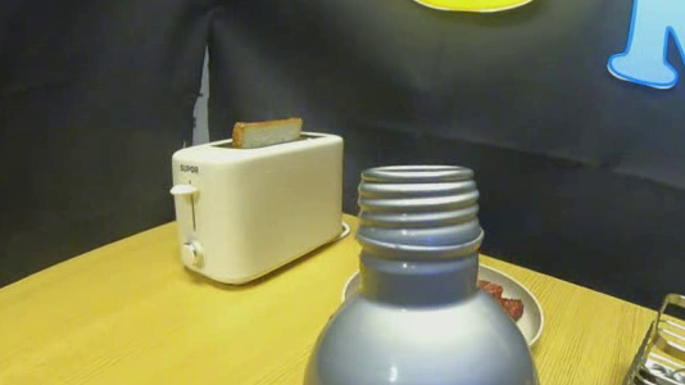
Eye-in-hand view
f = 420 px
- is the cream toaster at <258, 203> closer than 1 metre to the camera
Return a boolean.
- True
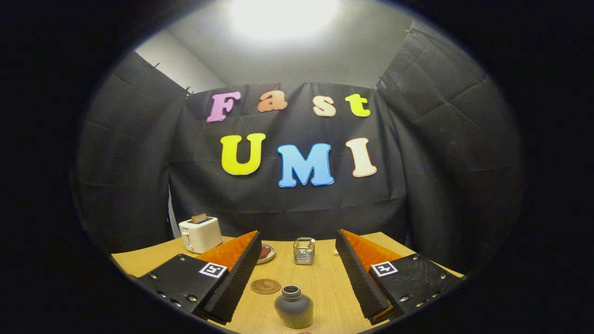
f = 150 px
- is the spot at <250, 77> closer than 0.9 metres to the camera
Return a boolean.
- False
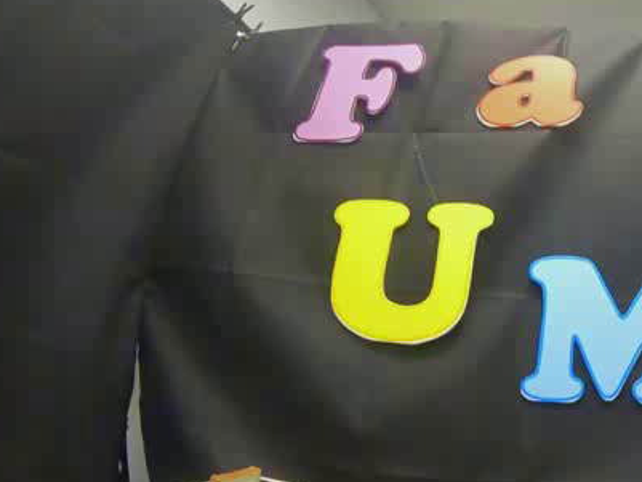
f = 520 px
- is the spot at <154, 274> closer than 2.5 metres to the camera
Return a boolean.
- True
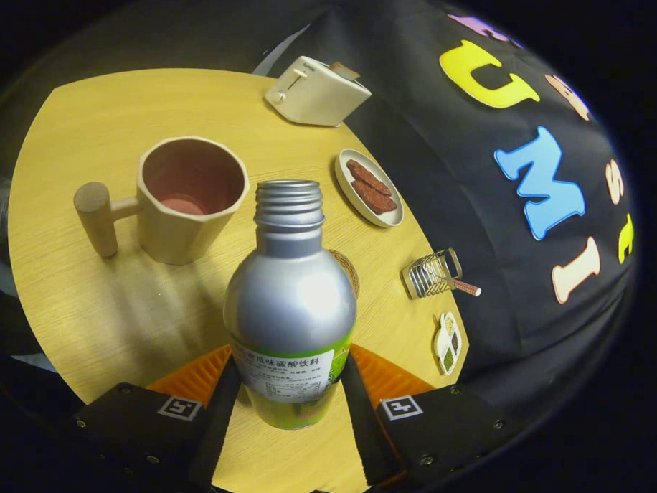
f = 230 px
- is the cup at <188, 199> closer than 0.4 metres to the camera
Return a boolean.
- True
